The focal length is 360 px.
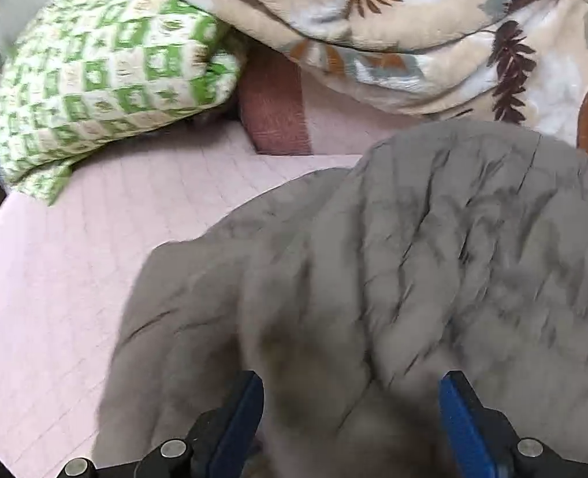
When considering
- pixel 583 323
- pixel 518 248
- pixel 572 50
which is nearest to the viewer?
pixel 583 323

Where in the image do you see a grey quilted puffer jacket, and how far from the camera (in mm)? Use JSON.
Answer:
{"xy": [471, 274], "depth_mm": 132}

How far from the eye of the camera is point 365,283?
139mm

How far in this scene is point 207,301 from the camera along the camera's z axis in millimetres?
188

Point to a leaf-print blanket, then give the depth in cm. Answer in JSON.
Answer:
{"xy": [441, 3], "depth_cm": 30.2}

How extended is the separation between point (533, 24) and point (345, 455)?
1.419 feet

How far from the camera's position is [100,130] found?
39.5 centimetres

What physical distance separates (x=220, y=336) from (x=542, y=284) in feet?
0.500

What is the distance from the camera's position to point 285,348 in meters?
0.131

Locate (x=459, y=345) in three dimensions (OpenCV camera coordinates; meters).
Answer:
(0.059, 0.038, 0.114)

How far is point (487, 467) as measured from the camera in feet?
0.187

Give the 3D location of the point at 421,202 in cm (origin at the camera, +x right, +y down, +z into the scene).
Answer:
(6.0, -1.8, 16.2)

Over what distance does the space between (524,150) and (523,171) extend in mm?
17

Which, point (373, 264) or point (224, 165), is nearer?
point (373, 264)

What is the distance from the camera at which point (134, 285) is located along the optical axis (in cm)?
24.0

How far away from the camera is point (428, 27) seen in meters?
0.306

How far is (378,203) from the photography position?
6.56 inches

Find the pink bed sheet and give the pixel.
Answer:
(36, 314)

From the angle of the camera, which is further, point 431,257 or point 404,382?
point 431,257

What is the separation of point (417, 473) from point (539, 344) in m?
0.066
